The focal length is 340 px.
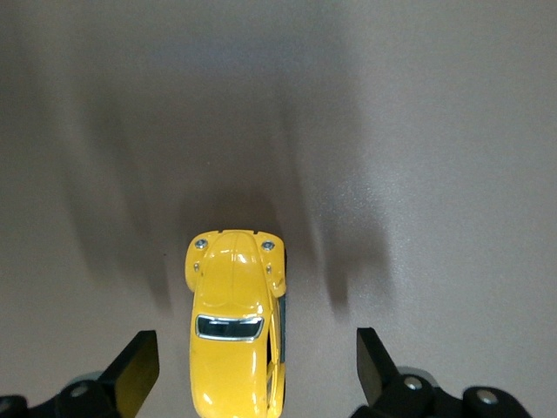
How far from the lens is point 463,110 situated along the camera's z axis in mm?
157

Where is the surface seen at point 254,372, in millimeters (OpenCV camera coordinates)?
(-10, 64, 133)

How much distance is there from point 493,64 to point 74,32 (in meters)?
0.198

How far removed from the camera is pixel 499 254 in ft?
0.549

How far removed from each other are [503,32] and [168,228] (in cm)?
18.4

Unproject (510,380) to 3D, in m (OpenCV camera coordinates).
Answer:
(0.123, 0.091, 0.178)

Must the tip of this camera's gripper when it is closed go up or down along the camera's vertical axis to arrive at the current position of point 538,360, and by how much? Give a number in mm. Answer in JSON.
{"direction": "down", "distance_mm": 19}

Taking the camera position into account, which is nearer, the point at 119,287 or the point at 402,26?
the point at 402,26

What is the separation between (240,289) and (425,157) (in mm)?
106

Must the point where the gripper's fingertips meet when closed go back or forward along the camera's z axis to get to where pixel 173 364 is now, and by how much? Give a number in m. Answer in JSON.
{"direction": "forward", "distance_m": 0.025}

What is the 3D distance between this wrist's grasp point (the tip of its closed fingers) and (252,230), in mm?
50

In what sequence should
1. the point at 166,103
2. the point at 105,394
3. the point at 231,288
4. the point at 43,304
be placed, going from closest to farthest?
the point at 105,394
the point at 231,288
the point at 166,103
the point at 43,304

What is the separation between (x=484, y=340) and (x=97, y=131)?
227mm

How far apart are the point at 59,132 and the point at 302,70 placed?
126 millimetres

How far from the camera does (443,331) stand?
176 millimetres

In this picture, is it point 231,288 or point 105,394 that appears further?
point 231,288

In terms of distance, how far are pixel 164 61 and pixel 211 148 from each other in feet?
0.154

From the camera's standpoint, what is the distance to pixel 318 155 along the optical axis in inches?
6.47

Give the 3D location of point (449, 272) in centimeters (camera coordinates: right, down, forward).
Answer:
(8.6, 3.1, 17.0)

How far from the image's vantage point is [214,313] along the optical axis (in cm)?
13.4

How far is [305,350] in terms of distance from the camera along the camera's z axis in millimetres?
183

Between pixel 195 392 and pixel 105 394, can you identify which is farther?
pixel 195 392

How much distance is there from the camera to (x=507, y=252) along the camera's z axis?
16.7cm

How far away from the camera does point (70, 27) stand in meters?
0.161

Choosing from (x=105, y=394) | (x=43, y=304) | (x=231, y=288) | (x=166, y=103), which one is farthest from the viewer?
(x=43, y=304)

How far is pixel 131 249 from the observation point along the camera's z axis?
178 mm

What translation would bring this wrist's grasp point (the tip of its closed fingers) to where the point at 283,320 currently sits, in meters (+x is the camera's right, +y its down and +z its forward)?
(0.012, -0.002, 0.013)
